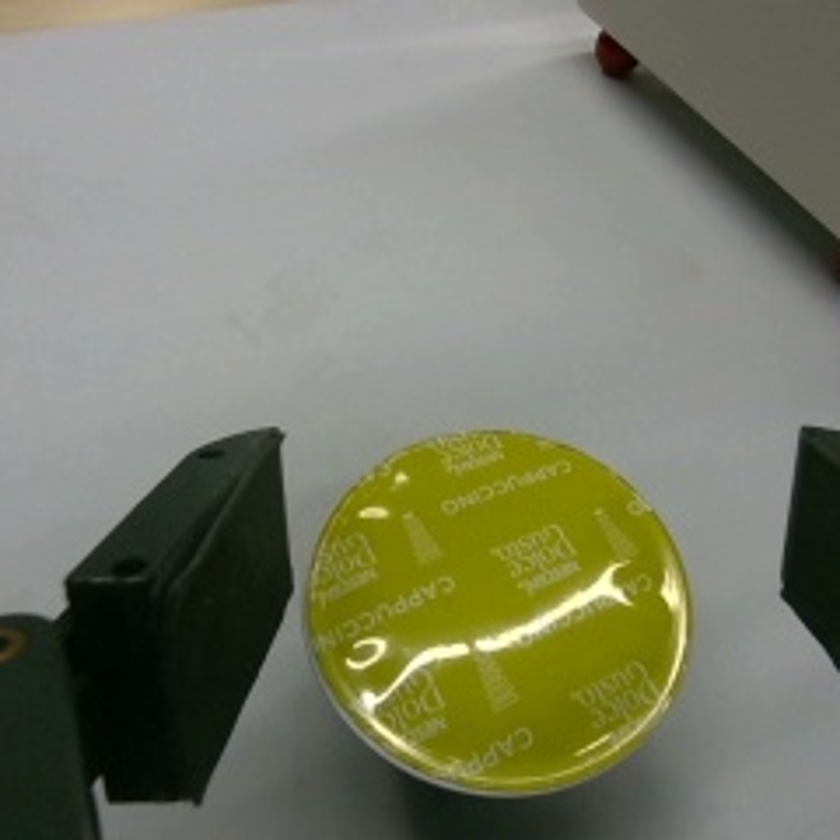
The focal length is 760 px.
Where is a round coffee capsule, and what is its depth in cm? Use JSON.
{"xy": [498, 603], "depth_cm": 10.2}
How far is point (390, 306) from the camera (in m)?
0.189
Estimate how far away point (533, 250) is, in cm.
20.7
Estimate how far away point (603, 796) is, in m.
0.122
